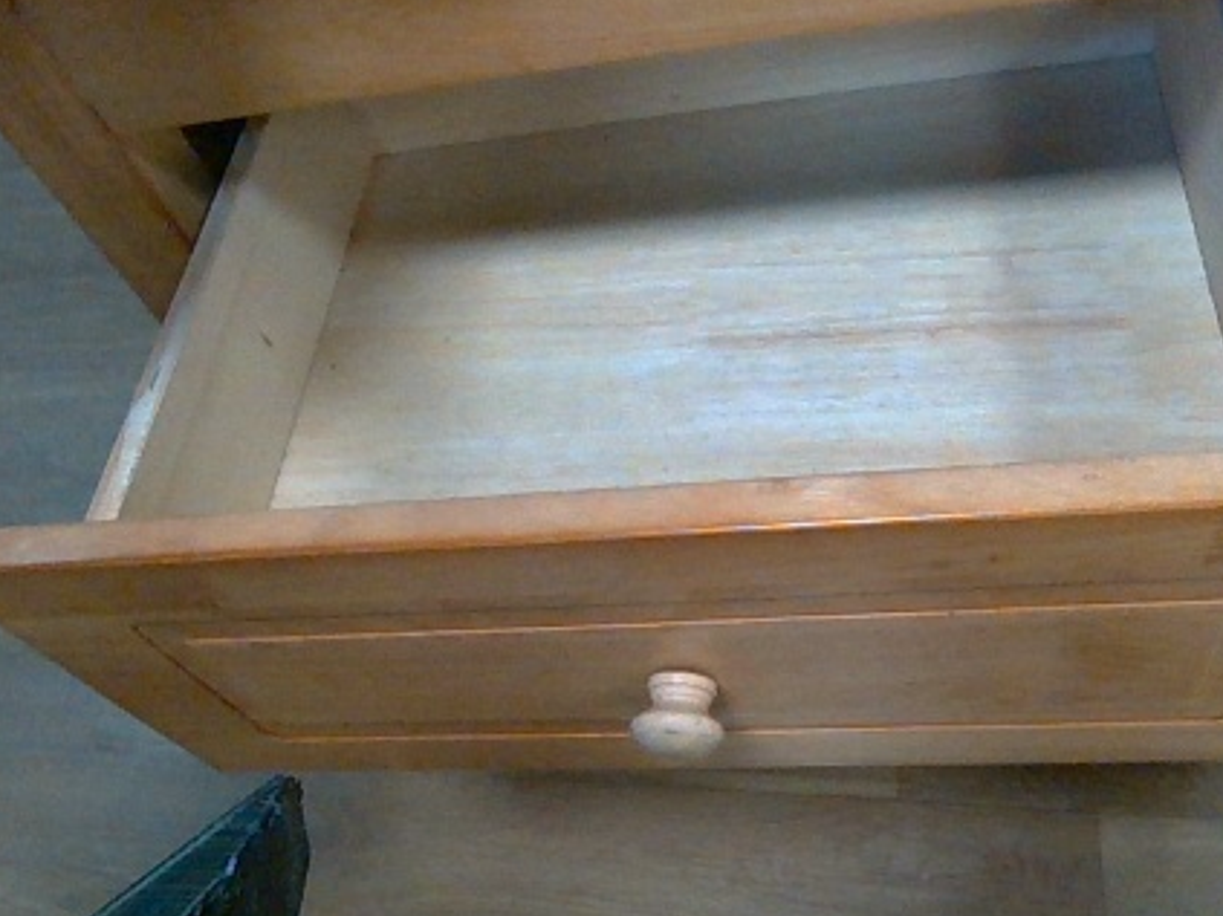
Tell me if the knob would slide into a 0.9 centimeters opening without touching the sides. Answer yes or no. no
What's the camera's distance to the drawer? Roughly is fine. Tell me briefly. Depth: 25 centimeters.
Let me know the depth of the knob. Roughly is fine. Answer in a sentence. The depth is 30 centimeters.
